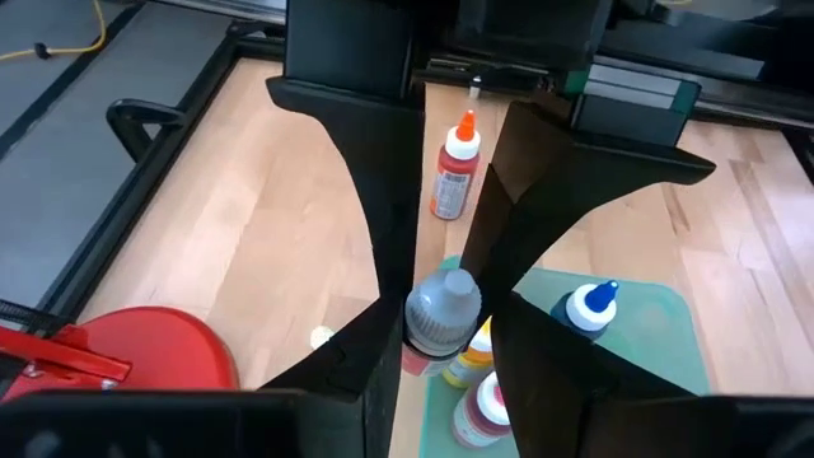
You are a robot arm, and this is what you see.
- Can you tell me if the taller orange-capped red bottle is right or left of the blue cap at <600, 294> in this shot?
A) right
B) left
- B
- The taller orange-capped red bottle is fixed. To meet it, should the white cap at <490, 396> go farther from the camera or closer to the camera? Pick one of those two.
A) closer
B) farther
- B
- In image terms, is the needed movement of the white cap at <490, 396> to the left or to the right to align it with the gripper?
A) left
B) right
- A
